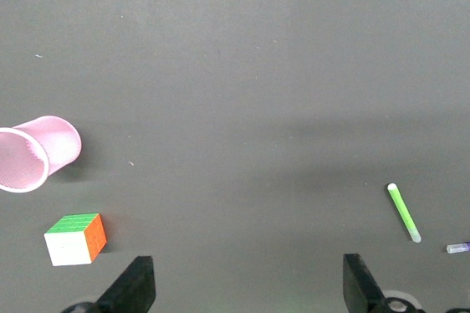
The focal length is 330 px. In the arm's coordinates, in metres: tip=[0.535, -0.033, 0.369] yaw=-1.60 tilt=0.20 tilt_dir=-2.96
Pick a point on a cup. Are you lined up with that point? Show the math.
Cup: pixel (39, 146)
Going straight down, the gripper lands at: (253, 126)
Error right in the image: about -0.277 m
Error up in the image: about 0.003 m
Image right, in the arm's axes = (cos(yaw), sin(yaw)) = (cos(-1.60), sin(-1.60)) = (-0.029, -1.000)
Image up, in the arm's axes = (-sin(yaw), cos(yaw)) = (1.000, -0.029)
Move = error right * image right + error up * image up = -0.277 * (-0.029, -1.000) + 0.003 * (1.000, -0.029) = (0.011, 0.277) m
Target = tip + move = (0.535, -0.033) + (0.011, 0.277) = (0.546, 0.244) m
Length of the move = sqrt(0.011^2 + 0.277^2) = 0.277 m
Lined up (within 0.02 m)? 0.277 >= 0.02, so no
